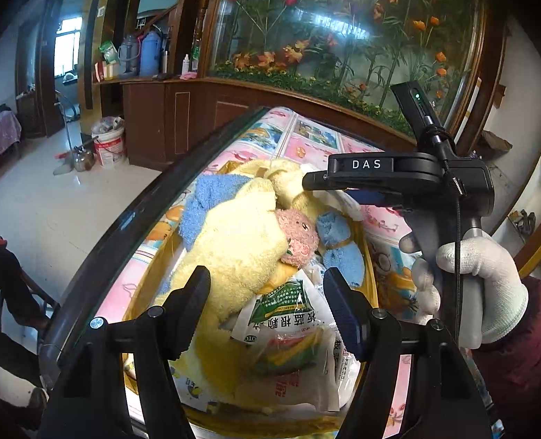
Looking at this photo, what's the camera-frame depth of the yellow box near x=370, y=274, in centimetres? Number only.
18.5
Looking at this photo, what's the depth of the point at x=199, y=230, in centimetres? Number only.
17.0
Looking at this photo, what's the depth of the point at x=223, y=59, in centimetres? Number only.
111.0
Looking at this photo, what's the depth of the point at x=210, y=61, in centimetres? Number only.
110.2
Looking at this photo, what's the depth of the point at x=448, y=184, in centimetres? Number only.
9.6
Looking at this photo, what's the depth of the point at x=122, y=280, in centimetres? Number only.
16.8
